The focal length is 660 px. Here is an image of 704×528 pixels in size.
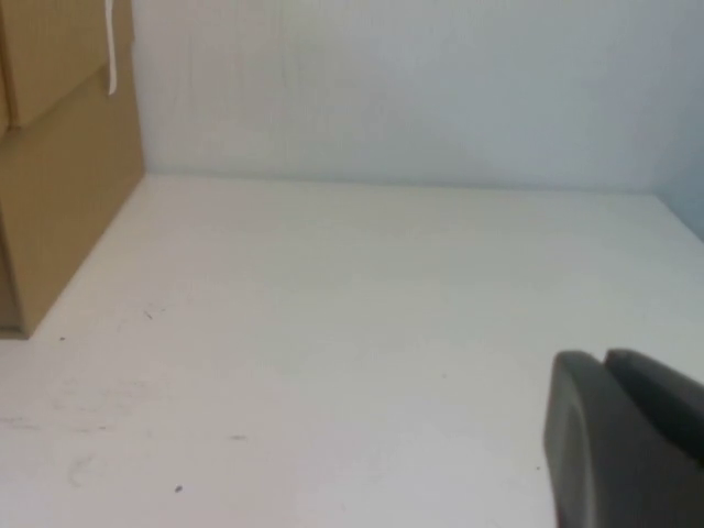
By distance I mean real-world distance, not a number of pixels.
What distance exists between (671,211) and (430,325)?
38.4 centimetres

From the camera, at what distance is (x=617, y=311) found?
1.753 feet

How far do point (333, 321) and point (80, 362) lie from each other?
181 mm

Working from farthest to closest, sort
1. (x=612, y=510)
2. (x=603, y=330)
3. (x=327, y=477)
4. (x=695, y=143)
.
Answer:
(x=695, y=143)
(x=603, y=330)
(x=327, y=477)
(x=612, y=510)

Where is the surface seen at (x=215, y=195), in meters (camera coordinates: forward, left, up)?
(0.740, 0.142, 0.085)

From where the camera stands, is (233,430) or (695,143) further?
(695,143)

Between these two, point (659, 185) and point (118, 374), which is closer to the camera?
point (118, 374)

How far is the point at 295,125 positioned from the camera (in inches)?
29.38

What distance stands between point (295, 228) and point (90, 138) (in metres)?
0.205

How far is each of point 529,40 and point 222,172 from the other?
0.366 metres

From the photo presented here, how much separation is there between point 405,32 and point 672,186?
0.357m

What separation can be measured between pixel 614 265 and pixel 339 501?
0.378 metres

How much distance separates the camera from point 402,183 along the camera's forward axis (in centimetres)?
77.5

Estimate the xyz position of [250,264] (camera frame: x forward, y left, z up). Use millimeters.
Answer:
(593, 83, 6)

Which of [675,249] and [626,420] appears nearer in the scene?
[626,420]

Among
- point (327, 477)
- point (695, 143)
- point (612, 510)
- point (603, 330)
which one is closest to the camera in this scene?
point (612, 510)

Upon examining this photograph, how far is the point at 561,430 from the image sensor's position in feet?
0.357

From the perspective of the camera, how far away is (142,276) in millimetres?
567

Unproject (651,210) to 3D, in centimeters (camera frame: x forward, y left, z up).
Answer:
(72.9, -33.6, 6.6)

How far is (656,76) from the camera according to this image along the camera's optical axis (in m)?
0.709

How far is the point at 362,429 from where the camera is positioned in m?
0.401

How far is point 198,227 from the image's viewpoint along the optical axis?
2.173ft

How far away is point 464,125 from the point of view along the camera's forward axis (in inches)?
29.15
